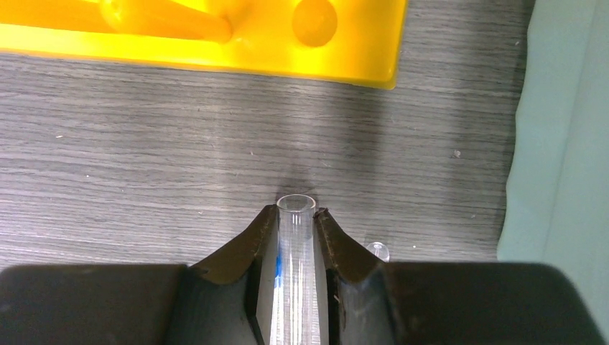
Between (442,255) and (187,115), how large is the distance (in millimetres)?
146

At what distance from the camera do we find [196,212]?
0.523ft

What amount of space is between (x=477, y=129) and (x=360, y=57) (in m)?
0.066

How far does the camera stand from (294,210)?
0.506 ft

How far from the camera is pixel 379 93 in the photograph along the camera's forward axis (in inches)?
5.33

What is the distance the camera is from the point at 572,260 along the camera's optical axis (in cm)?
10.3

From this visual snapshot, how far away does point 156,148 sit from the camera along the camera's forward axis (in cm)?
14.7

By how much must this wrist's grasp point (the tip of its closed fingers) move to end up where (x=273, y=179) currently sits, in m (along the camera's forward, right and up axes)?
(0.002, -0.010, 0.017)

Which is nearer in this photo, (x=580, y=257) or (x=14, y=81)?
(x=580, y=257)

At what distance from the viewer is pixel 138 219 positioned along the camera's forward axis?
16.2cm

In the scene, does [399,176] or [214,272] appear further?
[399,176]

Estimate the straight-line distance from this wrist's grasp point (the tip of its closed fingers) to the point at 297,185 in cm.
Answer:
1.4

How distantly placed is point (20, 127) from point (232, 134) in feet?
0.332

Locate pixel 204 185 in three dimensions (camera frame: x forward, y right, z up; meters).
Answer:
(0.154, -0.048, -0.005)

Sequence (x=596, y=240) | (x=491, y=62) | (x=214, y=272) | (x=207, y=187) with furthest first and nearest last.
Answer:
(x=207, y=187) → (x=491, y=62) → (x=596, y=240) → (x=214, y=272)

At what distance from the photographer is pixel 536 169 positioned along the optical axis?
12.3 centimetres

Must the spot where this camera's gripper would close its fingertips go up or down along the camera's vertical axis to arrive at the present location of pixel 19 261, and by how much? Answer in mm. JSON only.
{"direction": "down", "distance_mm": 30}

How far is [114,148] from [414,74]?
0.142 metres

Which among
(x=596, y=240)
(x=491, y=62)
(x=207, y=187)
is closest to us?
(x=596, y=240)

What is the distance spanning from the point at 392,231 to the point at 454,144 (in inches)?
2.05

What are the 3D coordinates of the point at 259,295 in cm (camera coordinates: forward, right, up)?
(8.8, -1.2, -3.4)

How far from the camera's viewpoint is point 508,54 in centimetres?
12.8

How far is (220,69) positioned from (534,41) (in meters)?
0.125

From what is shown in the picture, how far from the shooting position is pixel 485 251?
0.534 feet

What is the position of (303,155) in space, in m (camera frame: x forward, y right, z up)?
(0.147, 0.001, 0.010)

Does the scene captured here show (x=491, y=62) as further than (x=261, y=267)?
Yes

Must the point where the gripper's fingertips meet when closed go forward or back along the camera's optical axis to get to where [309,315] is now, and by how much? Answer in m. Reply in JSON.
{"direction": "forward", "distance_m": 0.028}
